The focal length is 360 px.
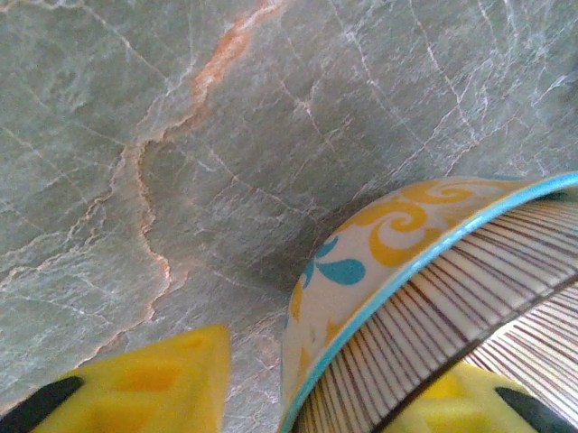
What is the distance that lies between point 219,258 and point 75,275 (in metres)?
0.041

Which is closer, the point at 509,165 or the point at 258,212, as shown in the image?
the point at 258,212

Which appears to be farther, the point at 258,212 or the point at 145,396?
the point at 258,212

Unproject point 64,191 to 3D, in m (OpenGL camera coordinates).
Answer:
(-0.054, 0.006, -0.087)

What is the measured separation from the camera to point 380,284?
6.6 centimetres

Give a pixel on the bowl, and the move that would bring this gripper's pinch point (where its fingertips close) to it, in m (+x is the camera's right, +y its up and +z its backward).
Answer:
(388, 262), offset (0.019, 0.026, 0.025)

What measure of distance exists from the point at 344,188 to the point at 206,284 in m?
0.055

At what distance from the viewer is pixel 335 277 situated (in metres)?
0.081

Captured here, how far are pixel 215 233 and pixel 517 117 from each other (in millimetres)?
115

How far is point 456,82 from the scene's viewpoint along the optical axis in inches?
4.37

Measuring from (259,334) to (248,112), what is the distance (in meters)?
0.086

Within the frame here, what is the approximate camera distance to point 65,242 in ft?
0.304

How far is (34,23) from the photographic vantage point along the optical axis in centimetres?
6.9

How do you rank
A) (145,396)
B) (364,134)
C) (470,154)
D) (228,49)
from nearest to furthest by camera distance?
(145,396)
(228,49)
(364,134)
(470,154)

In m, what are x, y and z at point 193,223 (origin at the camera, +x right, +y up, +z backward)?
(-0.026, -0.002, -0.103)

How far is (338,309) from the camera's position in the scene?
2.80 inches

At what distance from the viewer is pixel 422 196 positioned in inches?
3.39

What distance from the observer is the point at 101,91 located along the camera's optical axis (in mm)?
79
